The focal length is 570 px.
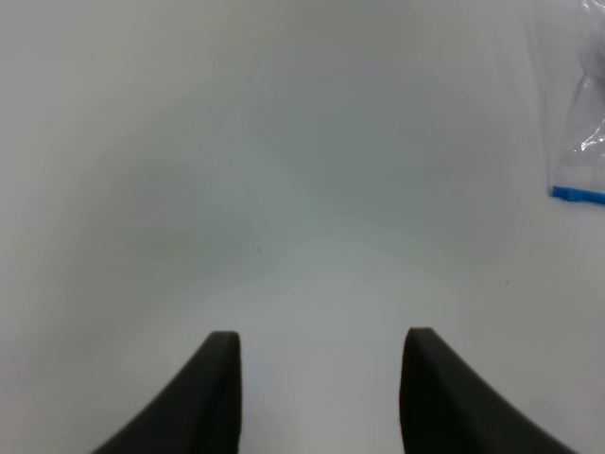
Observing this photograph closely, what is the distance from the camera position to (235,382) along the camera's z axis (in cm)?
11.6

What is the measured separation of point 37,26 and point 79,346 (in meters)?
0.310

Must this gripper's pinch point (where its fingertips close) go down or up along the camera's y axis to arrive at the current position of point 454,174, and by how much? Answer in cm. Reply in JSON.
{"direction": "up", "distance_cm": 7.1}

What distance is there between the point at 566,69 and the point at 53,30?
43.8 centimetres

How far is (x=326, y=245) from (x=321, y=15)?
247 millimetres

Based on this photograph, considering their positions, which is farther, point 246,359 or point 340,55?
point 340,55

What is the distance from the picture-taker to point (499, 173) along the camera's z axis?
42.1 cm

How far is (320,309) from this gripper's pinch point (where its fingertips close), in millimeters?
232

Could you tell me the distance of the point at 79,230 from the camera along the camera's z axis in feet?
1.249

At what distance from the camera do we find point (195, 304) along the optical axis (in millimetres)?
354

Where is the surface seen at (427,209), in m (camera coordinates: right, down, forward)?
(0.083, -0.014, 0.400)

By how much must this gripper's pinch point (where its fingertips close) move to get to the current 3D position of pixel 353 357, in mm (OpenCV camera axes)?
(23, 45, 215)

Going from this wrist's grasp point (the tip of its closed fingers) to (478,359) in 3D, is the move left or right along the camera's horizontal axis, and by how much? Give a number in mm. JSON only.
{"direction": "right", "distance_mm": 100}

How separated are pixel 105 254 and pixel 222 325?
9.2cm

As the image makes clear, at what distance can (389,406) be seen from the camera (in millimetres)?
325

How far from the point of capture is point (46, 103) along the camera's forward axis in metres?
0.445

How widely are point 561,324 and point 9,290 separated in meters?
0.345

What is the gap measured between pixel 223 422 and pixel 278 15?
47.5cm

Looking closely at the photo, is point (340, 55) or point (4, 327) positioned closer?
point (4, 327)

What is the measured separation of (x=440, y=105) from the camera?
45.8 cm

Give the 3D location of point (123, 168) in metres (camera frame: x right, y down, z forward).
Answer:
(-0.132, -0.044, 0.411)

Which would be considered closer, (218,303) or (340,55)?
(218,303)

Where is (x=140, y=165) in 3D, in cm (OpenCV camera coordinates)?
(-12.0, -4.6, 41.3)

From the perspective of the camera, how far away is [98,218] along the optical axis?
0.386 metres

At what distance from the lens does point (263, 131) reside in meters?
0.435
